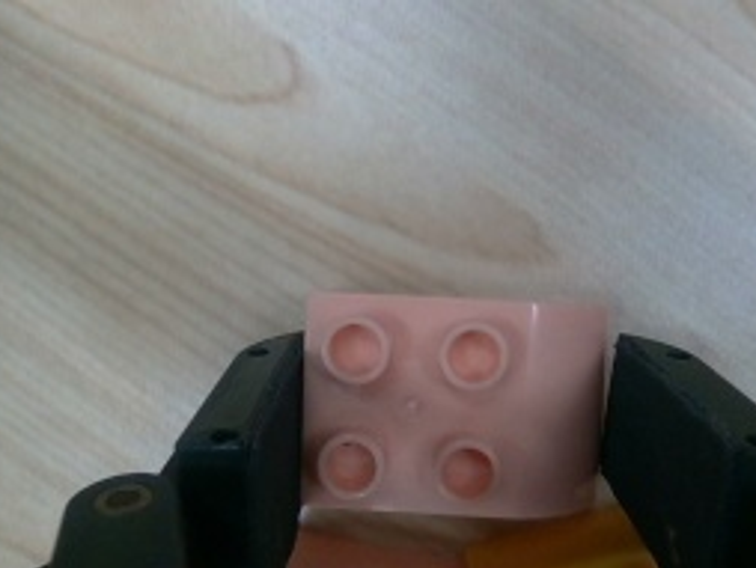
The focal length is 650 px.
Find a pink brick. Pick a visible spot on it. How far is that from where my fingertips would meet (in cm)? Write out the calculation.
Where the fingertips would meet: pixel (446, 393), depth ≈ 11.2 cm
Pink brick: pixel (453, 382), depth ≈ 8.5 cm
Ahead = object depth − fingertip depth = 8.5 − 11.2 = -2.7 cm
Right of the fingertips ≈ -0.1 cm
Down from the fingertips ≈ -0.3 cm
Distance = √(ahead² + right² + down²) = √((-2.7)² + (-0.1)² + (-0.3)²) = 2.7 cm
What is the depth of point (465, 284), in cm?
11.1
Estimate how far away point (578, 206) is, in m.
0.109
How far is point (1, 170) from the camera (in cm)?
11.2
